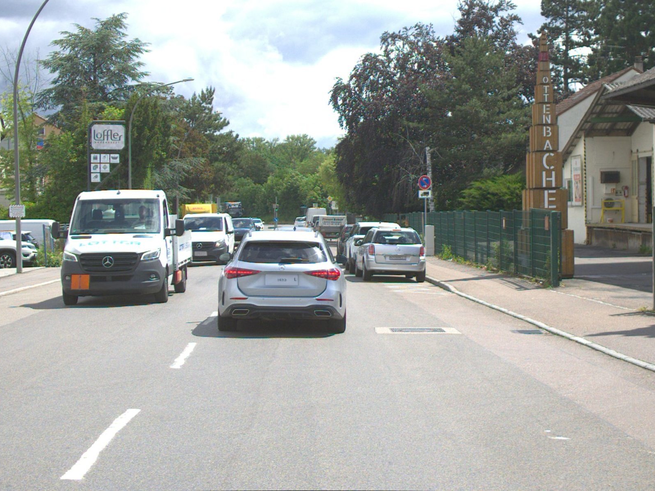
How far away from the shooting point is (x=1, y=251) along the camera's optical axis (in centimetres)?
5165

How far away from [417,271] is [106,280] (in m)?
13.8

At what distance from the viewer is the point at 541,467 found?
907 centimetres

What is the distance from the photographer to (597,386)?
1371 centimetres

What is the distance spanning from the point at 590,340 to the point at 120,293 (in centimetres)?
1130

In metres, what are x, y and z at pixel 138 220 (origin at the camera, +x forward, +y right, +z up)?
(29.29, -3.96, 0.52)

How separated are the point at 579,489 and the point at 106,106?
7177cm

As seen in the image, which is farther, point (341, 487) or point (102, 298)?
point (102, 298)

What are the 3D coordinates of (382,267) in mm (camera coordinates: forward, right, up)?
(37840, 1469, -585)

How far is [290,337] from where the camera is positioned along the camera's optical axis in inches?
757

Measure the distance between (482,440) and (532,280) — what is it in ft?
82.9

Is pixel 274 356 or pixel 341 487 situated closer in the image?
pixel 341 487

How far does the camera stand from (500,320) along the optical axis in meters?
23.4

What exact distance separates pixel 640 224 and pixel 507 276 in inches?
818

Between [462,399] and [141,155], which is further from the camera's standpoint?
[141,155]

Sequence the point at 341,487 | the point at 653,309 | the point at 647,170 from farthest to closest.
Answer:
the point at 647,170 > the point at 653,309 > the point at 341,487

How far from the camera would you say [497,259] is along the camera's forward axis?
4328 cm

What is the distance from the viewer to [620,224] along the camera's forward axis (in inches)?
2301

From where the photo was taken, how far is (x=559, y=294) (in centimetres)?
3004

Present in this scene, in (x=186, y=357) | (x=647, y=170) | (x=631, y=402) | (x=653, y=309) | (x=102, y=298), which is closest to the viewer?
(x=631, y=402)

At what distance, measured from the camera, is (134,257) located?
27.0 meters

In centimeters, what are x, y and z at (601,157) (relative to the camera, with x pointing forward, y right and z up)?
(6254, 1221, 388)

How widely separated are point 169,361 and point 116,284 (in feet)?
36.8
